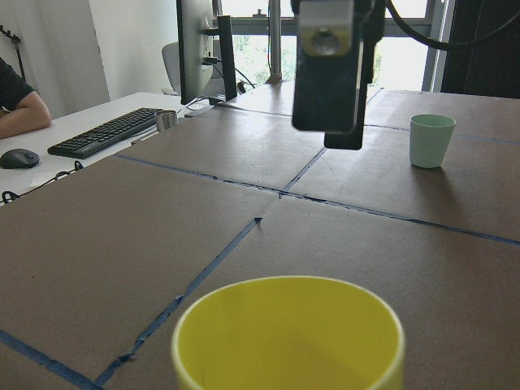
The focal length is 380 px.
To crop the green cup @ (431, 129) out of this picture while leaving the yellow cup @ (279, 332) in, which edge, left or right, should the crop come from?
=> right
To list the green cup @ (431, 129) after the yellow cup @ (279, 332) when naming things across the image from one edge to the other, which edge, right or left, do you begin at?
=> left
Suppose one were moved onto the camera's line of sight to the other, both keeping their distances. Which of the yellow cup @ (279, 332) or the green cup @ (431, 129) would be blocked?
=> the green cup
